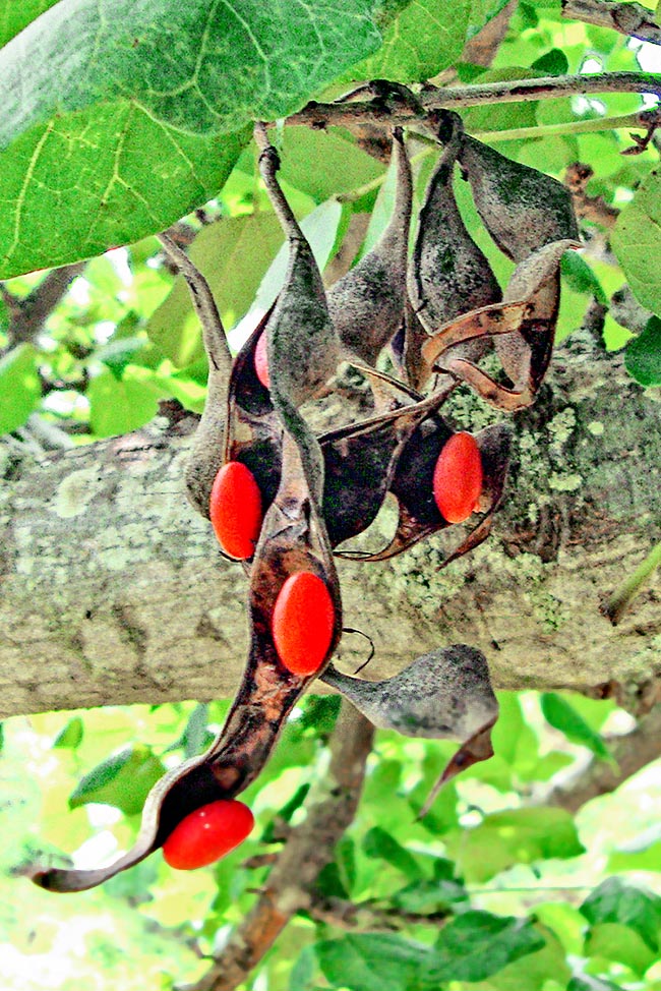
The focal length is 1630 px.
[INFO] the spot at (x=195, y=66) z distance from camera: 0.193 m.
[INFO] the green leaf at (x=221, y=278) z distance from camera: 0.308 m.
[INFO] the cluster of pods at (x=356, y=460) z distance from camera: 0.234 m.
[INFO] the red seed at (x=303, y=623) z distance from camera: 0.204 m.
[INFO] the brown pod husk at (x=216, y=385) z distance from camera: 0.239 m.
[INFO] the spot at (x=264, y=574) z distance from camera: 0.211 m.
